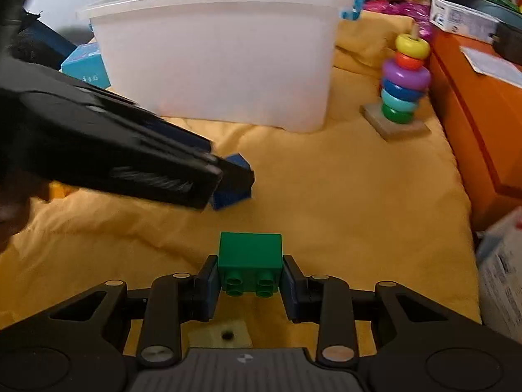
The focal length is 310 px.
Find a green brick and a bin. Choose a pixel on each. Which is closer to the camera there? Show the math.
Green brick: at (250, 259), depth ≈ 12.8 cm
Bin: at (220, 54), depth ≈ 25.2 cm
Comparison: 12.8 < 25.2
Answer: green brick
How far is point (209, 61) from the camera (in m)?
0.26
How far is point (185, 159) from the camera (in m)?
0.12
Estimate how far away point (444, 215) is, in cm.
19.7
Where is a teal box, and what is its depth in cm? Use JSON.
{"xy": [86, 66], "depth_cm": 35.9}
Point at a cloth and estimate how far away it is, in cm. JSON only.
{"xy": [336, 203], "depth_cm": 22.2}
